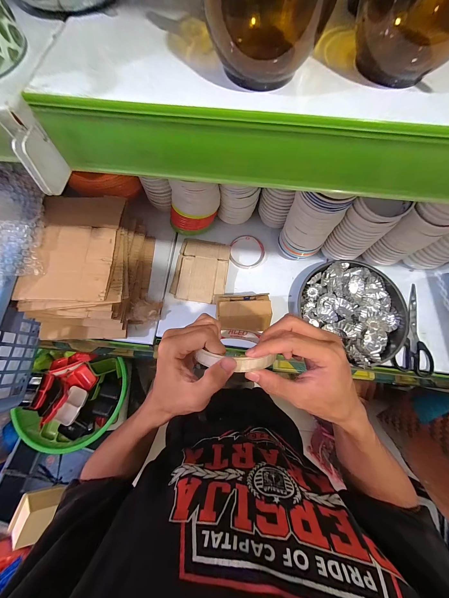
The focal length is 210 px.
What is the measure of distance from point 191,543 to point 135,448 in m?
0.144

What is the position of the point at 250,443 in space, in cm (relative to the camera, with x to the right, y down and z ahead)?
(4.3, 23.5, 34.6)

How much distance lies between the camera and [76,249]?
0.345 metres

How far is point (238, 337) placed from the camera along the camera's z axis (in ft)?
0.909

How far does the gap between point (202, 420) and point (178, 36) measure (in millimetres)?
540

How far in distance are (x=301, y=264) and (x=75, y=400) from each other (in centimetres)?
75.6

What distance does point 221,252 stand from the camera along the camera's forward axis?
1.544ft

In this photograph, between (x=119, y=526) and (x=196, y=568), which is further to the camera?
(x=119, y=526)

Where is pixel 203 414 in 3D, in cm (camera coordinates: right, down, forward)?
(-4.6, 25.0, 45.9)

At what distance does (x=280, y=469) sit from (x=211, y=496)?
0.105 m

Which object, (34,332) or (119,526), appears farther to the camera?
(34,332)

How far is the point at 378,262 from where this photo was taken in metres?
0.478

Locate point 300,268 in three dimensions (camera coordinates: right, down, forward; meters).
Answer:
(0.175, -0.071, 0.490)

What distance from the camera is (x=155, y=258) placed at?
0.487m

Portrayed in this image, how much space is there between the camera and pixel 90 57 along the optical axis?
138 millimetres

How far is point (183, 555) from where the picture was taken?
0.178 meters

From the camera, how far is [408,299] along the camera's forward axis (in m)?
0.472

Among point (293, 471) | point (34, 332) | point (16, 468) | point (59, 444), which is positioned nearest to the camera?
point (293, 471)

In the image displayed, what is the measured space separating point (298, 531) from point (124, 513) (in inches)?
7.16

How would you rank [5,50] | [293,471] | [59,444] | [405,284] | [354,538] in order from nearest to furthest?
[5,50]
[354,538]
[293,471]
[405,284]
[59,444]

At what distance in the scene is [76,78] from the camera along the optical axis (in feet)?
0.425

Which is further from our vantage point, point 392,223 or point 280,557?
point 392,223

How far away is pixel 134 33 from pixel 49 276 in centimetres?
32.3
